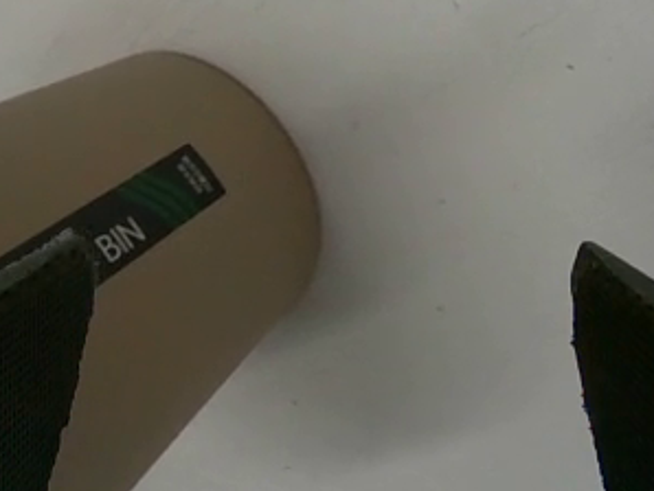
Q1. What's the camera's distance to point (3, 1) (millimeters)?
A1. It's about 477 millimeters away.

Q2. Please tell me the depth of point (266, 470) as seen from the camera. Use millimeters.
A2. The depth is 562 millimeters.

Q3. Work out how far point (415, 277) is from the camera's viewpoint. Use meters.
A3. About 0.417 meters.

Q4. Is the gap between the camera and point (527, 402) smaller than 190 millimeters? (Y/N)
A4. N

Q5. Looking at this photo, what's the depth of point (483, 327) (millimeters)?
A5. That's 411 millimeters.

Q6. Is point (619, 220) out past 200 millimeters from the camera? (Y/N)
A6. Y

